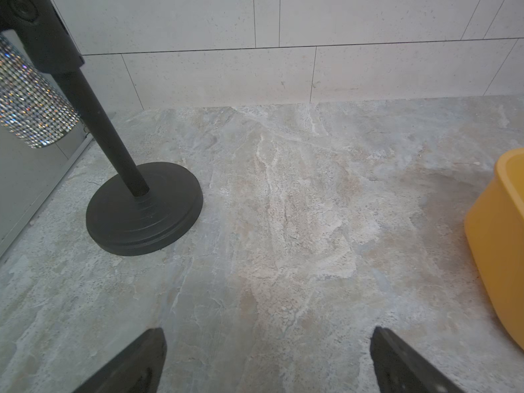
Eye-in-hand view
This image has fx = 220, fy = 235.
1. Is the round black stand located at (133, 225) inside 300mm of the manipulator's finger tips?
yes
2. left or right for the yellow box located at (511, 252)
Right!
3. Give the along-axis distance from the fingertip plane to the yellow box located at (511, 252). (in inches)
Still 2in.
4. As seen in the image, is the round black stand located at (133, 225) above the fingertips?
Yes.
